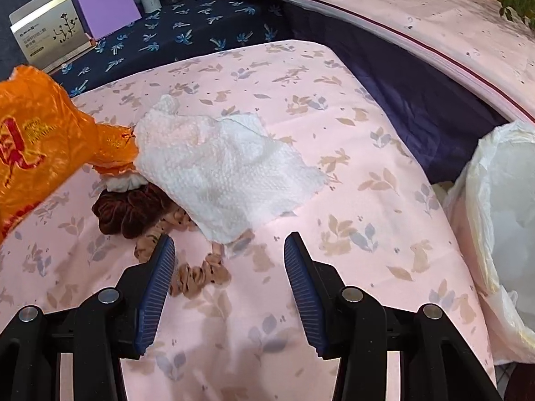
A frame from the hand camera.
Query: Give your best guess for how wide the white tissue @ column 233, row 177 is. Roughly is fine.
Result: 5 inches
